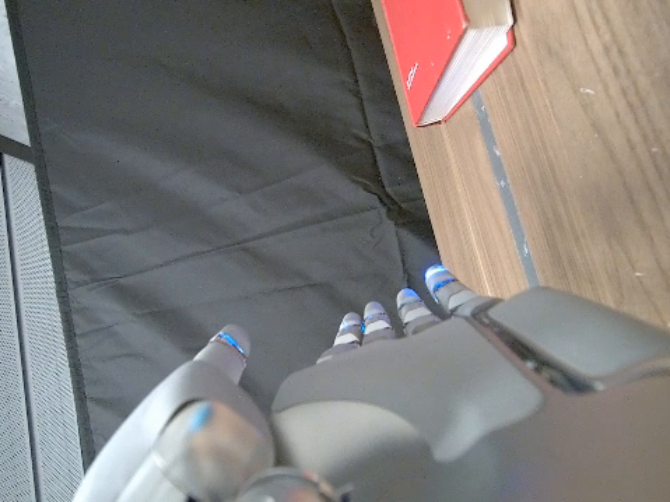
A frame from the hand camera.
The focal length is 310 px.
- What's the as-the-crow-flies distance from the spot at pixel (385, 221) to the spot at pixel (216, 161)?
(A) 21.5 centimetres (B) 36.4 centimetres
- (B) 36.4 centimetres
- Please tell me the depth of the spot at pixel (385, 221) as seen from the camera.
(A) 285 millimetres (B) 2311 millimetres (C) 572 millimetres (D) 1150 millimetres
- (C) 572 millimetres
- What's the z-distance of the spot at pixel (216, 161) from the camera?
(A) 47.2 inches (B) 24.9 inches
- (B) 24.9 inches
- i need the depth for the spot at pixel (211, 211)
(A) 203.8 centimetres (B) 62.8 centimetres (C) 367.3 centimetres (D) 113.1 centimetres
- (B) 62.8 centimetres
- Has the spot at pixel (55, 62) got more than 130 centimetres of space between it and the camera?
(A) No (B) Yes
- (A) No
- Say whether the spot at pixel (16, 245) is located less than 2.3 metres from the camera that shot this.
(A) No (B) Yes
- (B) Yes
